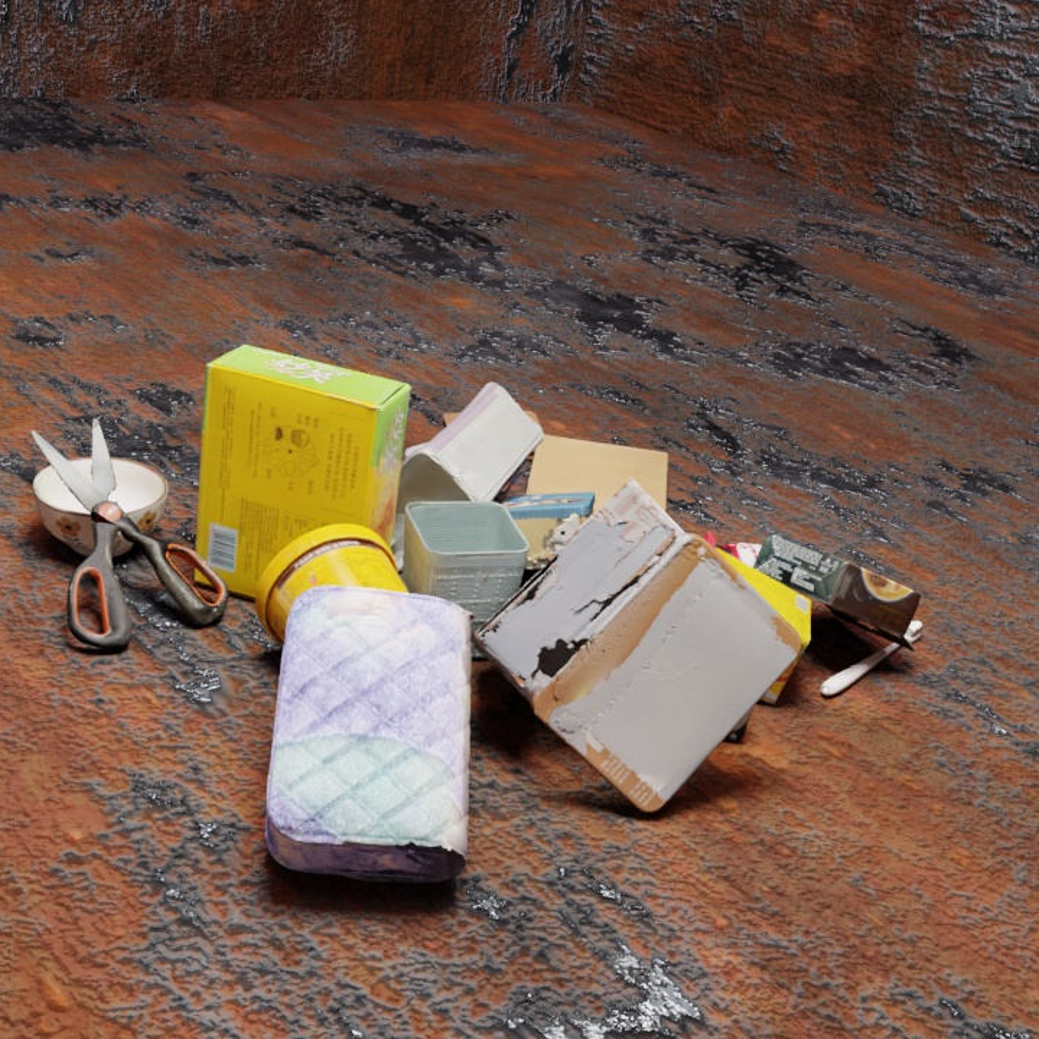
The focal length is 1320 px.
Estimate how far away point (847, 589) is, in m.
1.183
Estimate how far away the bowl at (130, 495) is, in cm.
118.3
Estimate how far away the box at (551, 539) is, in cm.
123.9
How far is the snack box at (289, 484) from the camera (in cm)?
112.7
